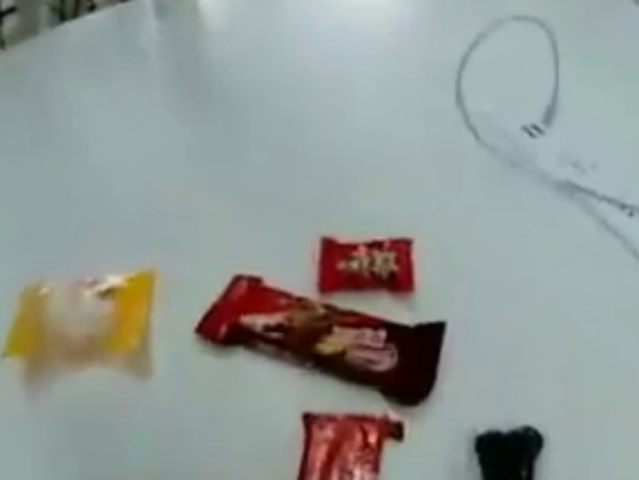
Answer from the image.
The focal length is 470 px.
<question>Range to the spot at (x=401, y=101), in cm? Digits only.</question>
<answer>32.1</answer>
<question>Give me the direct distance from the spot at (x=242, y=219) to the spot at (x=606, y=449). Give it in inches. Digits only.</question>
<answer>8.0</answer>
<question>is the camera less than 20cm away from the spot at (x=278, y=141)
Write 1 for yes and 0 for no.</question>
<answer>0</answer>
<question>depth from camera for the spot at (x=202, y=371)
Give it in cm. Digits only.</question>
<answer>18.2</answer>
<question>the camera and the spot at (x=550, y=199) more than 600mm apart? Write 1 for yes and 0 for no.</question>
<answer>0</answer>
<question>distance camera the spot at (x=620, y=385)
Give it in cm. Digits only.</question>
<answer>17.1</answer>
